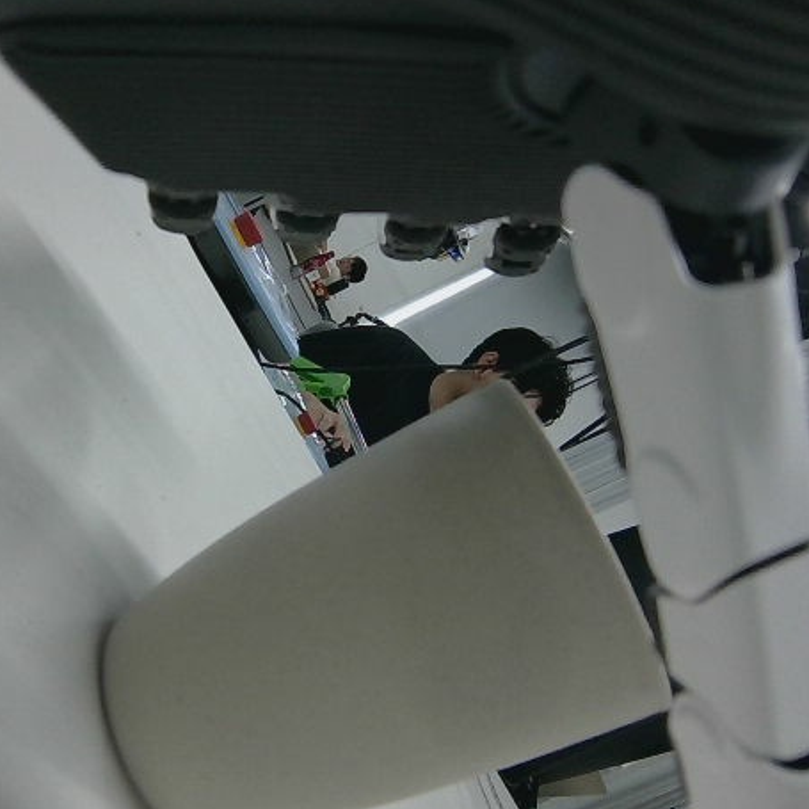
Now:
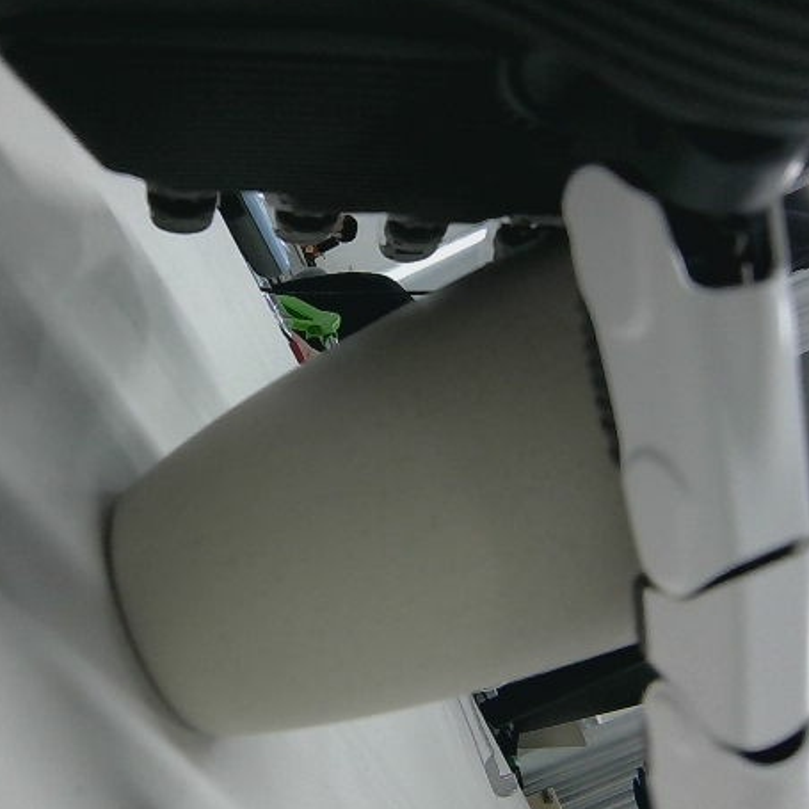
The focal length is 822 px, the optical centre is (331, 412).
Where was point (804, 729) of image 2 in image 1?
on the gripper
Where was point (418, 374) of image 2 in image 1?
[397, 645]
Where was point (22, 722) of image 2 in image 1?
out of view
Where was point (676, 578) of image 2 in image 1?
on the gripper
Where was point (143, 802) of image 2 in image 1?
out of view
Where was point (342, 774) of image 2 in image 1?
out of view
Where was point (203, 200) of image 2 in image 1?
on the gripper
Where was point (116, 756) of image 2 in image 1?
out of view
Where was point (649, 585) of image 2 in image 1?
on the gripper
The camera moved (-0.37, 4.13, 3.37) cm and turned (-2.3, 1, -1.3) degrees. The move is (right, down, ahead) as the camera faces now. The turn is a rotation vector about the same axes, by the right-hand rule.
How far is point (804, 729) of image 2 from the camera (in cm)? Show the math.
Match in image 1: it moves with the camera, so can't triangulate
Estimated depth: about 8.8 cm
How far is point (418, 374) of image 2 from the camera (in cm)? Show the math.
Match in image 1: (397, 645)
Lens distortion: small
Corrected for the turn = (397, 645) rotated by (2.3, -1, 1.3) degrees = (377, 611)
Shift in y = 611 - 374 = 237 px
Pixels from centre = 611 - 412 = 199 px
Depth = (focal length * move down - pixels from centre * move ahead) / shift = (822 * 4.13 - 199 * 3.37) / 237 = (3394.86 - 670.63) / 237 = 2724.23 / 237 = 11.5 cm
